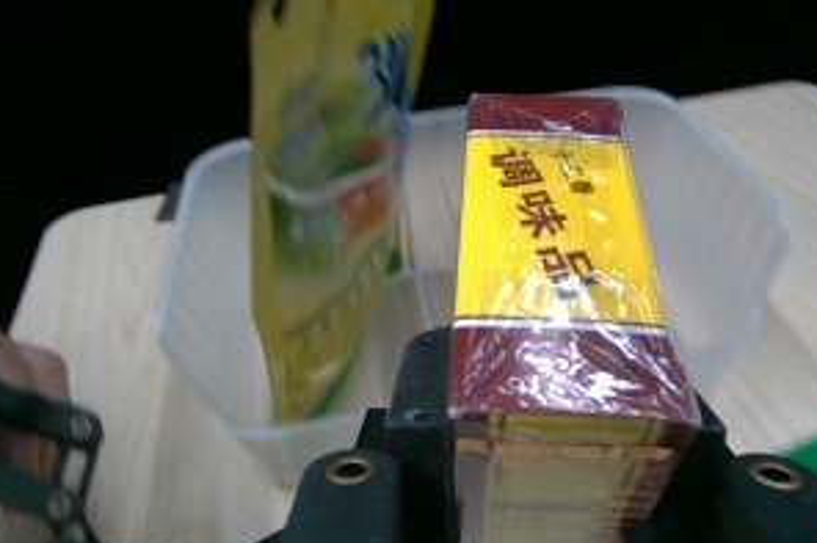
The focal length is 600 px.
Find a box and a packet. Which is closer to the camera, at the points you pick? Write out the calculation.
Box: at (716, 216), depth ≈ 27.4 cm
Packet: at (572, 398), depth ≈ 6.2 cm
Comparison: 6.2 < 27.4
Answer: packet
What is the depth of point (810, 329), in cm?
31.1
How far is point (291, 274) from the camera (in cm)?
18.0
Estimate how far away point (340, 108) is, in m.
0.176
